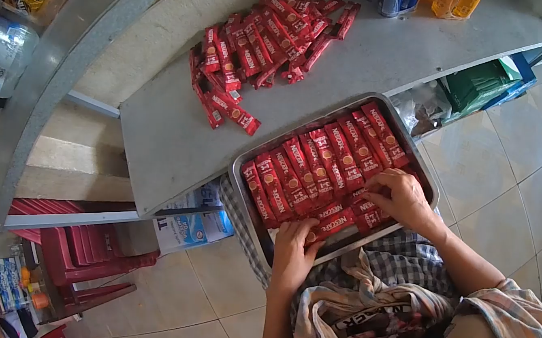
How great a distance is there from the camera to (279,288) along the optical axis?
14.43 inches

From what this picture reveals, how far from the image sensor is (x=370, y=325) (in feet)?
0.842

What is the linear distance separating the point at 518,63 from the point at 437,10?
65.4cm

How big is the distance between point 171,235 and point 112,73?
0.639 metres

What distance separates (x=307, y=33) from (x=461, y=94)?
1.939 ft

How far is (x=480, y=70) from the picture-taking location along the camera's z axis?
52.8 centimetres

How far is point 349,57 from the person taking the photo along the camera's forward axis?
1.586 feet

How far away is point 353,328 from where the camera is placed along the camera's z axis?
0.873ft

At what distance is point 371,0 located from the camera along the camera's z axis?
0.453 meters

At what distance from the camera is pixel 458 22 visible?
16.12 inches

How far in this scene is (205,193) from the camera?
94.8cm

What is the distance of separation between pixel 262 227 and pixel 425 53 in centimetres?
52.1

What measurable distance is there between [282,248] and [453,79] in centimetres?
79.4

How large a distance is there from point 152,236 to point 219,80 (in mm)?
1186

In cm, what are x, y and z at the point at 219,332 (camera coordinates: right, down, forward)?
(-29.5, 79.9, 103.1)

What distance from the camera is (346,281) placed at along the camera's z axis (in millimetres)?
385

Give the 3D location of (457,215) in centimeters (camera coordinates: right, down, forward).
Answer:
(77.5, 19.0, 81.8)

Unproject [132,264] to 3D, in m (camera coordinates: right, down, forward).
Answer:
(-0.661, 0.412, 0.956)
